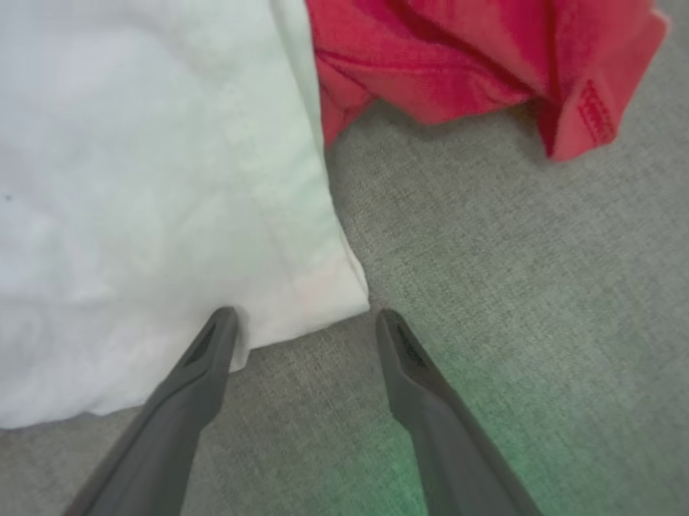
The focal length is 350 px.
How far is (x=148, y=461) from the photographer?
5.5cm

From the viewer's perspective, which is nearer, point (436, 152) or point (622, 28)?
point (622, 28)

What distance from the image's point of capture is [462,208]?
11.4cm

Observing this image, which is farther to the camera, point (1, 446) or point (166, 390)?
point (1, 446)

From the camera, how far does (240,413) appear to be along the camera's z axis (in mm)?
95

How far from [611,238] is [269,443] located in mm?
118

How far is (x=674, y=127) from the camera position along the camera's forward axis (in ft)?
0.428

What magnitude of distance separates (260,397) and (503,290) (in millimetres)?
77

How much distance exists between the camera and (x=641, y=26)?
0.291 feet

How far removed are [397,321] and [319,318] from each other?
2.2cm

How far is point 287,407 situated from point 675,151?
15.0cm

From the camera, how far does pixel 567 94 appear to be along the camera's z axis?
0.306ft

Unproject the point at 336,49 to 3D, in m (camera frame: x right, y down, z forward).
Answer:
(-0.002, -0.050, 0.089)

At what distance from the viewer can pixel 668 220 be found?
0.118m

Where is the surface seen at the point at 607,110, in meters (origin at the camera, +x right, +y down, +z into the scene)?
(0.067, -0.038, 0.099)

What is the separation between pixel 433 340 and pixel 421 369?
0.067 feet

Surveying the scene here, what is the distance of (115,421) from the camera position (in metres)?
0.093

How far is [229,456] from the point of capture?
0.302 ft

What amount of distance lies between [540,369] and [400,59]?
0.090 metres

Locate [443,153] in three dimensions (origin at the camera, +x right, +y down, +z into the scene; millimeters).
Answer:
(31, -33, 120)

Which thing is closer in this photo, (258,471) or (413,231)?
(258,471)
